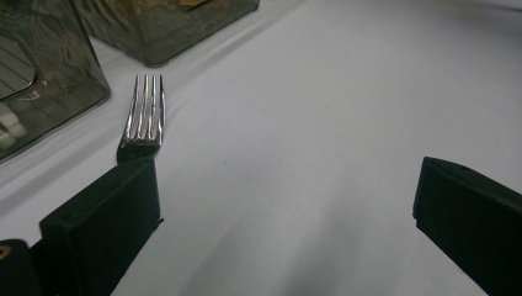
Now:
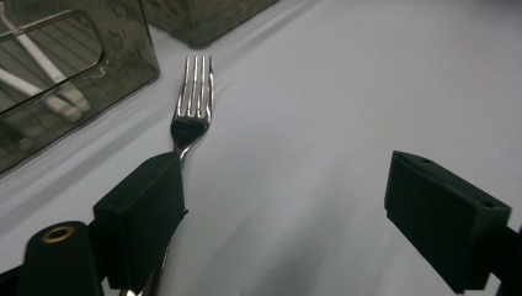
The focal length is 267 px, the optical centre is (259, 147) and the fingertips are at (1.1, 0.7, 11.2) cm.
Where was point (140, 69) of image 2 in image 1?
[89, 90]
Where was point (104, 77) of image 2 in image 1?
[41, 99]
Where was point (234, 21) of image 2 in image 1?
[193, 38]
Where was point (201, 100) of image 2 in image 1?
[152, 122]
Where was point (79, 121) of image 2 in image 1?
[13, 148]
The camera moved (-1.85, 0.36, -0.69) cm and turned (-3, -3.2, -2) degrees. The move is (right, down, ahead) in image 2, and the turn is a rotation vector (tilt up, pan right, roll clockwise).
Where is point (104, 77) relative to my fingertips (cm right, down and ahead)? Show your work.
Match in image 1: (41, 99)
Lens distortion: small
Corrected for the turn = (41, 99) rotated by (3, 3.2, 2) degrees = (64, 80)
Disparity in x = 64 − 104 = -40 px
Pixels from centre = 64 − 259 = -195 px
Depth = (focal length × move right − pixels from centre × move ahead) / disparity = (267 × (-1.85) − (-195) × (-0.69)) / (-40) = (-493.95 − 134.55) / (-40) = -628.5 / (-40) = 15.7 cm
Right of the camera = (x − centre x) × depth / focal length = (104 − 259) × 15.7 / 267 = -9.1 cm
Down from the camera = (y − centre y) × depth / focal length = (77 − 147) × 15.7 / 267 = -4.1 cm
From the fingertips = (right, down, depth) − fingertips = (-9.1, -4.1, 15.7) − (1.1, 0.7, 11.2) = (-10.2, -4.8, 4.5) cm
Would the fingertips close on that exact spot? no
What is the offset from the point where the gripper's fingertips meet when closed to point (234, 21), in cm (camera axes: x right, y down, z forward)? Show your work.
Match in image 1: (193, 38)
Lens distortion: small
Corrected for the turn = (193, 38) rotated by (3, 3.2, 2) degrees = (211, 21)
Disparity in x = 211 − 234 = -23 px
Pixels from centre = 211 − 259 = -48 px
Depth = (focal length × move right − pixels from centre × move ahead) / disparity = (267 × (-1.85) − (-48) × (-0.69)) / (-23) = (-493.95 − 33.12) / (-23) = -527.07 / (-23) = 22.9 cm
Right of the camera = (x − centre x) × depth / focal length = (234 − 259) × 22.9 / 267 = -2.1 cm
Down from the camera = (y − centre y) × depth / focal length = (21 − 147) × 22.9 / 267 = -10.8 cm
From the fingertips = (right, down, depth) − fingertips = (-2.1, -10.8, 22.9) − (1.1, 0.7, 11.2) = (-3.2, -11.5, 11.7) cm
Would the fingertips close on that exact spot? no
